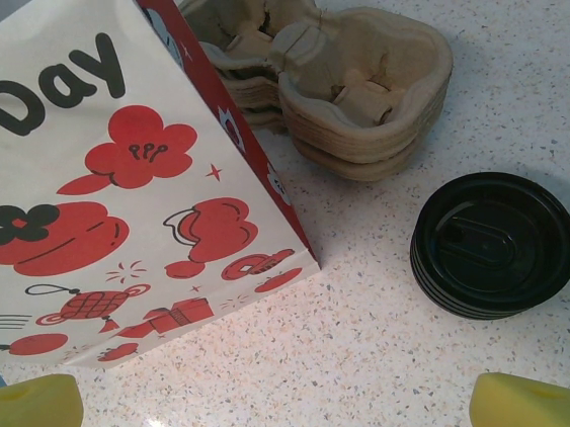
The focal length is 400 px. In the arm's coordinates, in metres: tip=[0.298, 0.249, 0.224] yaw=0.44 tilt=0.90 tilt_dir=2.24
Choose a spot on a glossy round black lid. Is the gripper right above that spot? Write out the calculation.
Glossy round black lid: pixel (495, 242)
Going straight down, the gripper lands at: (359, 409)
Error right in the image ≈ 0.100 m
Error up in the image ≈ 0.097 m
Image right, in the arm's axes = (cos(yaw), sin(yaw)) = (cos(0.44), sin(0.44)) = (0.905, 0.426)
Image up, in the arm's axes = (-sin(yaw), cos(yaw)) = (-0.426, 0.905)
Move = error right · image right + error up · image up = 0.100 · (0.905, 0.426) + 0.097 · (-0.426, 0.905) = (0.049, 0.130) m
Target = tip + move = (0.298, 0.249) + (0.049, 0.130) = (0.347, 0.379) m
Distance to move = √(0.049² + 0.130²) = 0.139 m
Lined up (within 0.02 m)? 0.139 ≥ 0.02, so no
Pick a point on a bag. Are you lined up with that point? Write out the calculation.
Bag: pixel (119, 212)
Going straight down, the gripper lands at: (359, 409)
Error right in the image ≈ -0.078 m
Error up in the image ≈ 0.076 m
Image right, in the arm's axes = (cos(yaw), sin(yaw)) = (cos(0.44), sin(0.44)) = (0.905, 0.426)
Image up, in the arm's axes = (-sin(yaw), cos(yaw)) = (-0.426, 0.905)
Move = error right · image right + error up · image up = -0.078 · (0.905, 0.426) + 0.076 · (-0.426, 0.905) = (-0.103, 0.036) m
Target = tip + move = (0.298, 0.249) + (-0.103, 0.036) = (0.195, 0.285) m
Distance to move = √((-0.103)² + 0.036²) = 0.109 m
Lined up (within 0.02 m)? 0.109 ≥ 0.02, so no
